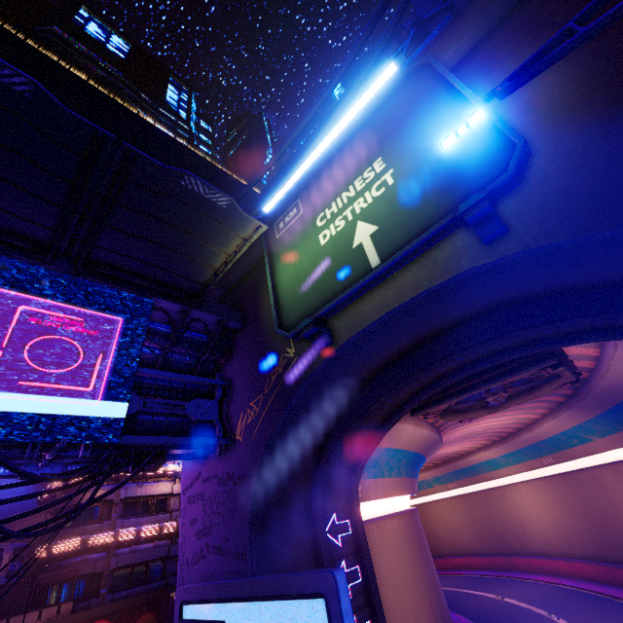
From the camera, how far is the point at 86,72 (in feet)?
233

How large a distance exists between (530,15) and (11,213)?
1373 centimetres

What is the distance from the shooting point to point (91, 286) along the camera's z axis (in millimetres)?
9086

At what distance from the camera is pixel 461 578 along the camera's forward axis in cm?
3569

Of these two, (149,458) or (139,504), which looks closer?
(149,458)

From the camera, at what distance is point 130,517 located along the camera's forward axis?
26.5 meters

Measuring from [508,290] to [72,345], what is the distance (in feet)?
37.6

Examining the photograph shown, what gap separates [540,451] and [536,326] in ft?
93.5

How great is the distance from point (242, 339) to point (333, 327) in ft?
16.2

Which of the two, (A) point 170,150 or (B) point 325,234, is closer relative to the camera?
(B) point 325,234

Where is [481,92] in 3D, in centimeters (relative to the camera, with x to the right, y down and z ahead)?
(432, -556, 793)

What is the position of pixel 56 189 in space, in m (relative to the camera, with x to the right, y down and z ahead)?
(-6.23, -2.99, 7.62)

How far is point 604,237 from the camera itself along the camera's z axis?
17.7 feet

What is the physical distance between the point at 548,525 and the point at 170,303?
39580 millimetres

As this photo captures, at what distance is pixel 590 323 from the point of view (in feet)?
27.1

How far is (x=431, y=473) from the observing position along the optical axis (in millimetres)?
42000

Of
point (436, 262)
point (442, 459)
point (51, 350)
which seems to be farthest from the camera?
point (442, 459)

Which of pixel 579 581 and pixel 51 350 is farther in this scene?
pixel 579 581

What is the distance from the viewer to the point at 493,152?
653cm

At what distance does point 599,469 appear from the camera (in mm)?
23547

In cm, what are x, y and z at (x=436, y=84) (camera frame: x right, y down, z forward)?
(331, -601, 824)

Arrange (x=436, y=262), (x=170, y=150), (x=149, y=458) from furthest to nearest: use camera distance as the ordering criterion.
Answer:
(x=170, y=150) > (x=149, y=458) > (x=436, y=262)

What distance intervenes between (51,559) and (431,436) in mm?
29435
